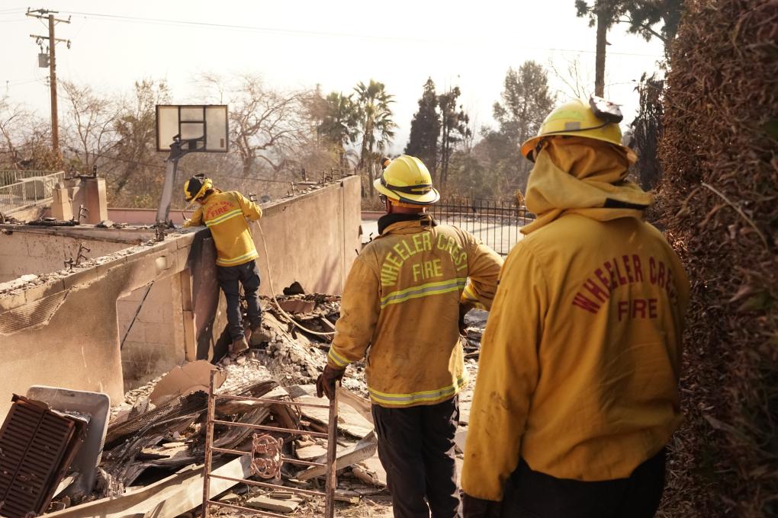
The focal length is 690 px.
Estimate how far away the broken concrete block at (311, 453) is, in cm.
548.8
